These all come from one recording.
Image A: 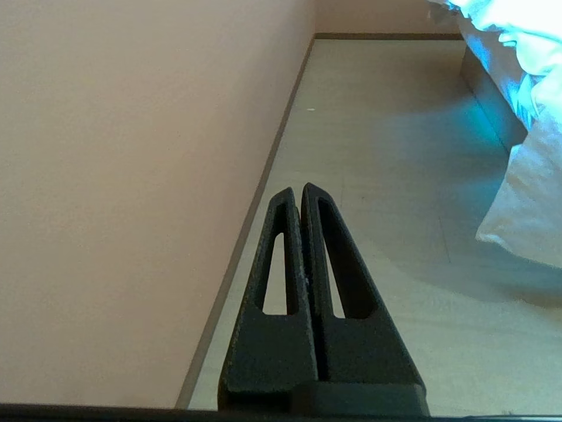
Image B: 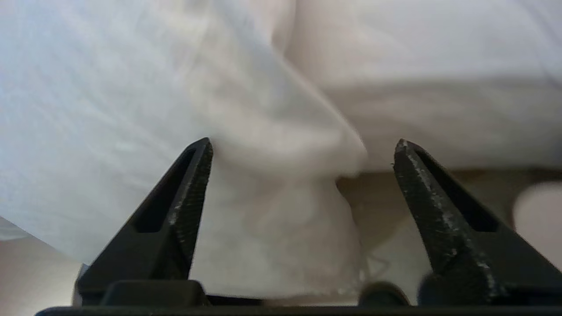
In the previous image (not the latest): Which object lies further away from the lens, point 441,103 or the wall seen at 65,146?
point 441,103

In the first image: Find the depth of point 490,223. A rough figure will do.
around 81 cm

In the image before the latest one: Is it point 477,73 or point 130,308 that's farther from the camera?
point 477,73

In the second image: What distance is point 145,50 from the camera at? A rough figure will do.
around 15 cm

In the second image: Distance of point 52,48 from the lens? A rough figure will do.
around 17 cm

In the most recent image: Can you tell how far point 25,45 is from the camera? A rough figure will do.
around 18 cm

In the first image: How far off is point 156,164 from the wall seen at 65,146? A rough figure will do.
around 19 cm

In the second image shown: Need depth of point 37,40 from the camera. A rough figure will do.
around 17 cm

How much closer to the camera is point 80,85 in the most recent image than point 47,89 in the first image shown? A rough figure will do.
16 cm

